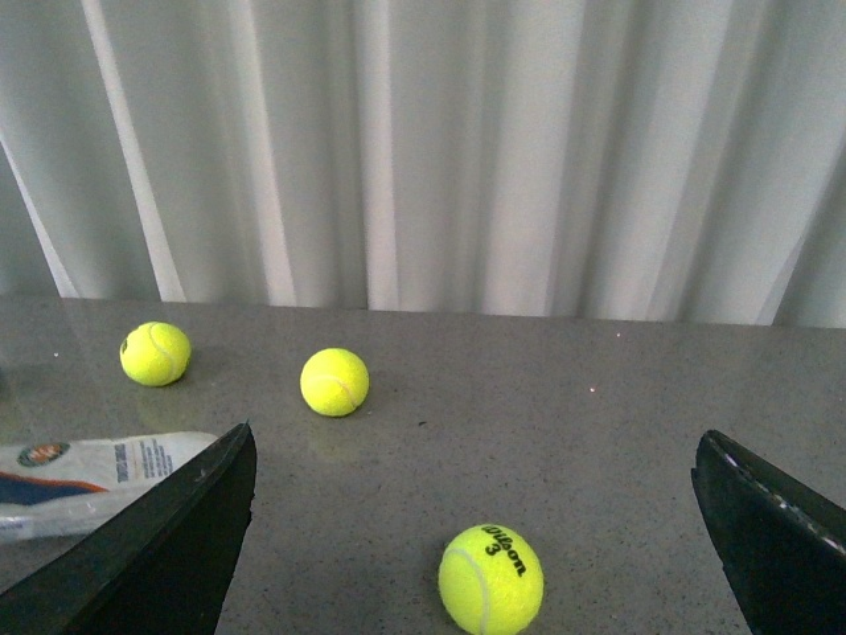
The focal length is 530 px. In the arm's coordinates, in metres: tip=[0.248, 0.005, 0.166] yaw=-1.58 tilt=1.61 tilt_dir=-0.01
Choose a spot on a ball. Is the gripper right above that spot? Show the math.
Ball: pixel (489, 577)
Spot straight below the gripper: below the picture
Offset right in the picture ≈ 0.027 m
Offset up in the picture ≈ 0.130 m
Picture right, in the arm's axes = (cos(yaw), sin(yaw)) = (cos(-1.58), sin(-1.58)) = (-0.009, -1.000)
Picture up, in the arm's axes = (-sin(yaw), cos(yaw)) = (1.000, -0.009)
Move = offset right · picture right + offset up · picture up = 0.027 · (-0.009, -1.000) + 0.130 · (1.000, -0.009) = (0.130, -0.028) m
New position = tip + move = (0.248, 0.005) + (0.130, -0.028) = (0.378, -0.023) m
Length of the move = √(0.130² + (-0.028)²) = 0.133 m
Lined up (within 0.02 m)? 0.133 ≥ 0.02, so no
